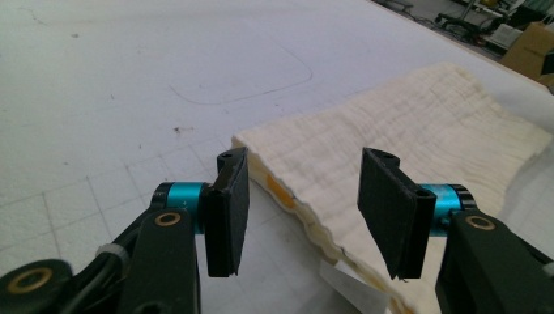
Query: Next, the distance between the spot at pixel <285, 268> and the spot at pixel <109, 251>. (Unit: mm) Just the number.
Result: 97
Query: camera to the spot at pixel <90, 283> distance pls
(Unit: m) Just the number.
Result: 0.054
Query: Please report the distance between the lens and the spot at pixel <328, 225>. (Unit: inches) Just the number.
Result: 6.0
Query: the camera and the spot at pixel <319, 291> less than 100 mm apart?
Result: no
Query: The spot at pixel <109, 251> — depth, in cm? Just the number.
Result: 6.1
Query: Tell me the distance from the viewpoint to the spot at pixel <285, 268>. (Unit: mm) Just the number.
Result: 142
